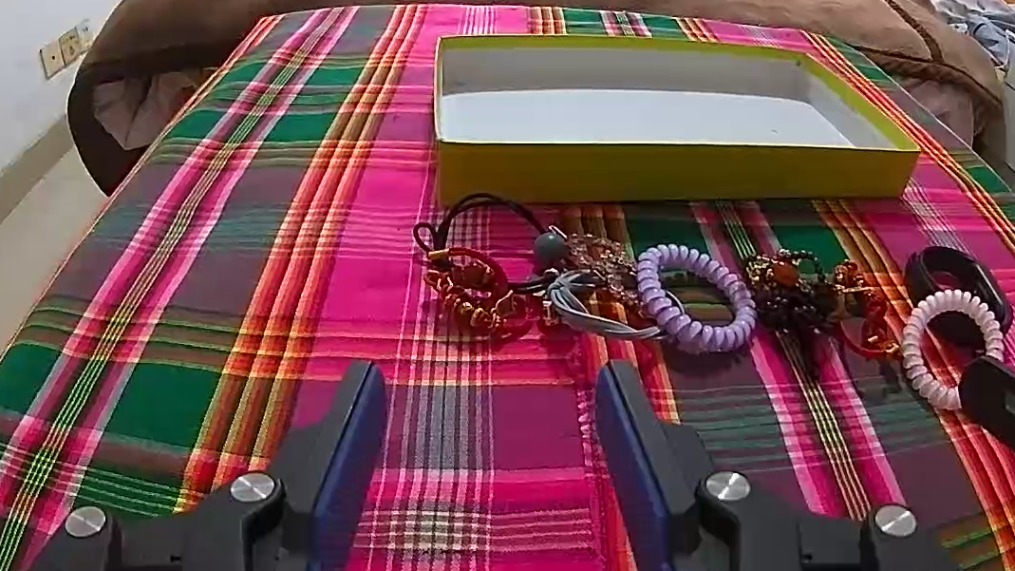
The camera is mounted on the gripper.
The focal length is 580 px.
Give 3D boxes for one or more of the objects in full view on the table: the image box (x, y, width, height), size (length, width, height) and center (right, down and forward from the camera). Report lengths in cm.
- purple coil hair tie: [636, 245, 120, 108]; [4.9, 4.8, 1.5]; [7.4, 0.7, 21.9] cm

